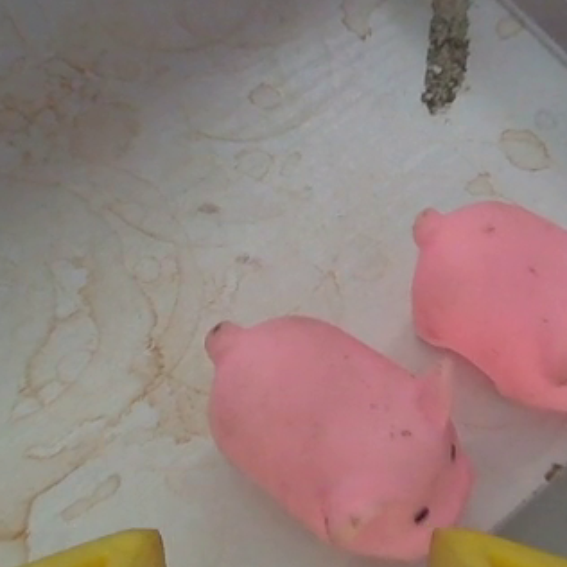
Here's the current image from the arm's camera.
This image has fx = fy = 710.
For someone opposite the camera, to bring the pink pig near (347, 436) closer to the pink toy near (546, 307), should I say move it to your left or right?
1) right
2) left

2

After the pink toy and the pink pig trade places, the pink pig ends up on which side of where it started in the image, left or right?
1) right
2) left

1

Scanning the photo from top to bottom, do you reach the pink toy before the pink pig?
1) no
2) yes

2

